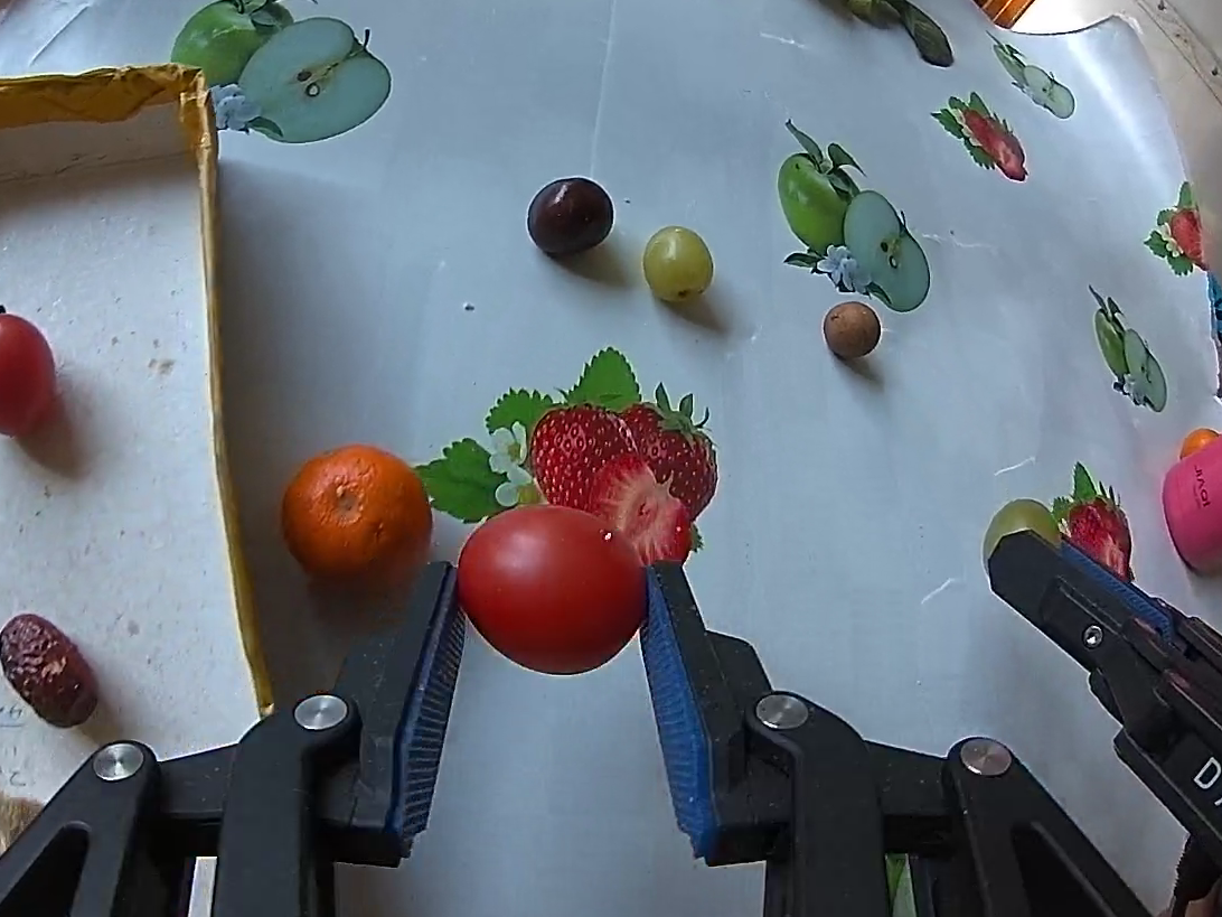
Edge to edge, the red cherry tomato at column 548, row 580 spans 3 cm.
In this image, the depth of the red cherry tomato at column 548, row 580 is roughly 10 cm.
